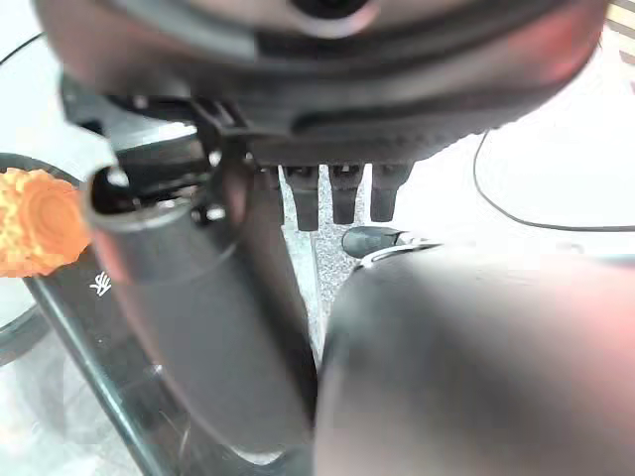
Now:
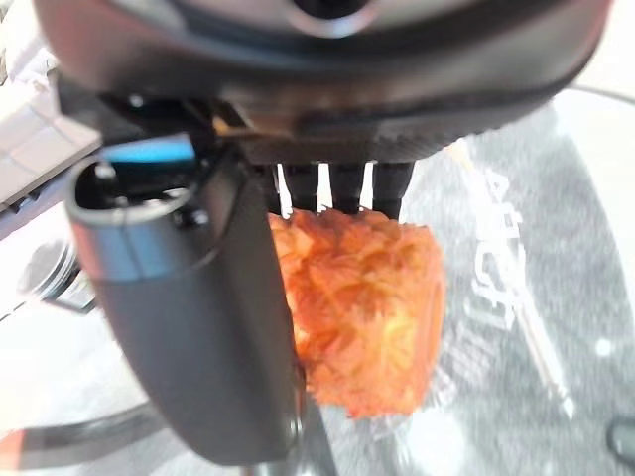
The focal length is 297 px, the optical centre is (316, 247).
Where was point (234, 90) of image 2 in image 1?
on the gripper
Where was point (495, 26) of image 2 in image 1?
on the gripper
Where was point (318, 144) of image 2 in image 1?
on the gripper
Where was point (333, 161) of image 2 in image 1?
on the gripper
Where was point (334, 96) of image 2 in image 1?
on the gripper
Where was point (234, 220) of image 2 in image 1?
on the gripper
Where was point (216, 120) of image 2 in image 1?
on the gripper
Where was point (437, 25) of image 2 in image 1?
on the gripper
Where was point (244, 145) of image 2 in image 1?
on the gripper
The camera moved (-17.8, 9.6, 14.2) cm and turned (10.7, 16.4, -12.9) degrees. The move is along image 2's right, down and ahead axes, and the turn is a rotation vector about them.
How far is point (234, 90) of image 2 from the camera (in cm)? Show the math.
In image 1: it moves with the camera, so can't triangulate
Depth by eye ≈ 4.5 cm
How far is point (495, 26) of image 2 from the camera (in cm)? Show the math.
In image 1: it moves with the camera, so can't triangulate
Depth by eye ≈ 3.7 cm
